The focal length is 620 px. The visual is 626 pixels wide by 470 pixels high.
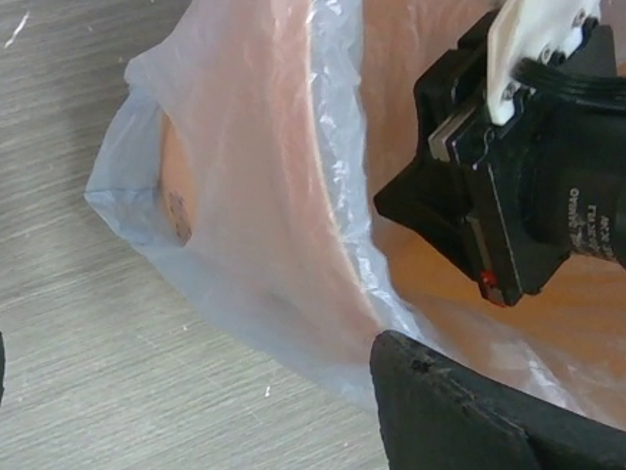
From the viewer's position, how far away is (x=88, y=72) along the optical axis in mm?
355

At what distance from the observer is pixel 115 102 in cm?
36.3

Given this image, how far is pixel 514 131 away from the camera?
0.713 ft

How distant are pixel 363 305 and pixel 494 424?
6.8 cm

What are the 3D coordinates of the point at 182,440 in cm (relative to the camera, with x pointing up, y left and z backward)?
(-13.1, 8.3, -38.2)

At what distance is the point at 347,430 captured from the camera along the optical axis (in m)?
0.436

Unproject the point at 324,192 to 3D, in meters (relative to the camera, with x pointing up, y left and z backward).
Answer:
(0.010, -0.002, -0.153)

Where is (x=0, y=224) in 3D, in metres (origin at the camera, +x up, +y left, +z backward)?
(0.007, 0.180, -0.332)

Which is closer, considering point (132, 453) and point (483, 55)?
point (483, 55)

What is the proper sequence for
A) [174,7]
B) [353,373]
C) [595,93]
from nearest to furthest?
1. [353,373]
2. [595,93]
3. [174,7]

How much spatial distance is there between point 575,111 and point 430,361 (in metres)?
0.130

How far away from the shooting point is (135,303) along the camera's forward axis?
368 mm

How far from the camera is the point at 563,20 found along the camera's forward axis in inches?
8.54

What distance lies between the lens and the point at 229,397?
1.301 ft

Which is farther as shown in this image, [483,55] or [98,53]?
[98,53]

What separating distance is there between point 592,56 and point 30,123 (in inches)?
10.93

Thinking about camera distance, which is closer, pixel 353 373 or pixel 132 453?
pixel 353 373

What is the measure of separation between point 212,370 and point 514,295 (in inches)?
8.13

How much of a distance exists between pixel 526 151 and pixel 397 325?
0.095 m

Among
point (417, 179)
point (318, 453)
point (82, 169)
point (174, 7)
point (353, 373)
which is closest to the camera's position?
point (353, 373)

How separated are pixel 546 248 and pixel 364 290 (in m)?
0.116

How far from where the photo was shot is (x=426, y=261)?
35.9 centimetres

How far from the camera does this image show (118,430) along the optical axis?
14.30 inches
